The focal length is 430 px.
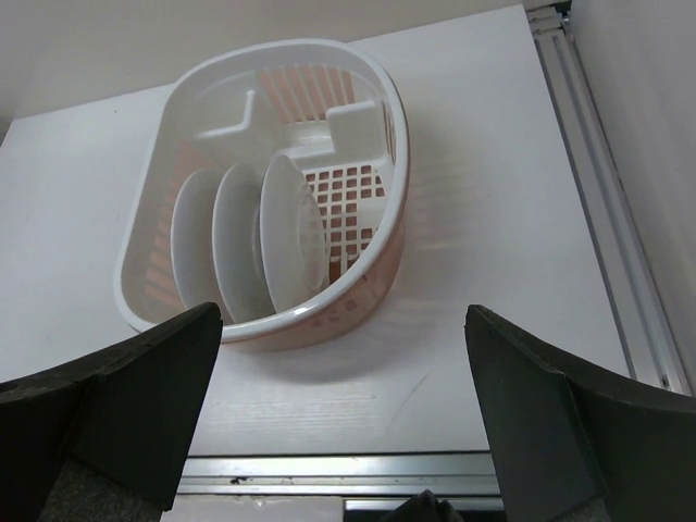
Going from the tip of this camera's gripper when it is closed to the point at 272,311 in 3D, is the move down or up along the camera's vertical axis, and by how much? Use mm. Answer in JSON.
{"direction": "down", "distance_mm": 38}

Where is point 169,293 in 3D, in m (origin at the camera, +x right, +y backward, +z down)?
(-0.231, -0.522, 0.043)

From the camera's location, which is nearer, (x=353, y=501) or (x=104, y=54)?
(x=353, y=501)

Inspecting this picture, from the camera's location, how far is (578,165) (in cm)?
57.8

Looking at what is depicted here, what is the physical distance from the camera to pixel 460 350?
50.6 centimetres

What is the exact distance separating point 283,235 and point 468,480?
0.320 meters

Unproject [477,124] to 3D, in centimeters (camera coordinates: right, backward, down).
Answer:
(18.0, -63.7, -20.0)

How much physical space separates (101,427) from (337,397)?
45.7cm

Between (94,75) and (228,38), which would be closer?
(228,38)

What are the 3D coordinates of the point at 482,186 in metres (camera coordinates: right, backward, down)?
(0.173, -0.591, -0.099)

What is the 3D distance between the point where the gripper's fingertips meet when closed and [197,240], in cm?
32.3

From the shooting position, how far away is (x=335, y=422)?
506mm

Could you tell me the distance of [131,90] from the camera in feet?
2.888

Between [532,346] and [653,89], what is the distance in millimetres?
537

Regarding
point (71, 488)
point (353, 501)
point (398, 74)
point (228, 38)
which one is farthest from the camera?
point (228, 38)

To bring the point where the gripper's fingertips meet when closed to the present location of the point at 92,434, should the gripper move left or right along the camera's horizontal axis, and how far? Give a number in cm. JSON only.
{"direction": "left", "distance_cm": 4.4}

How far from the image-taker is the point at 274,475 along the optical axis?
49.7 cm

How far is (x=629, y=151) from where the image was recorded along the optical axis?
1.836 feet

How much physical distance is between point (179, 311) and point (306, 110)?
35.3 centimetres

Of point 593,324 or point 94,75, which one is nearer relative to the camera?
point 593,324

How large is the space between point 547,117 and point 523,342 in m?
0.602

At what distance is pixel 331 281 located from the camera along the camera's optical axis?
572 mm

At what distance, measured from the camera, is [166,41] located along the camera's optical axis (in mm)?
778

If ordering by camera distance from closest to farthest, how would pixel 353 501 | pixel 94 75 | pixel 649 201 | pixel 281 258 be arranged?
pixel 281 258, pixel 353 501, pixel 649 201, pixel 94 75

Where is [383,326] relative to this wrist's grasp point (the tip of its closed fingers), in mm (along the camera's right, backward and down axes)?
(38, -392, 68)

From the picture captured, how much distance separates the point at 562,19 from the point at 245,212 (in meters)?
0.643

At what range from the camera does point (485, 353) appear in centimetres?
12.5
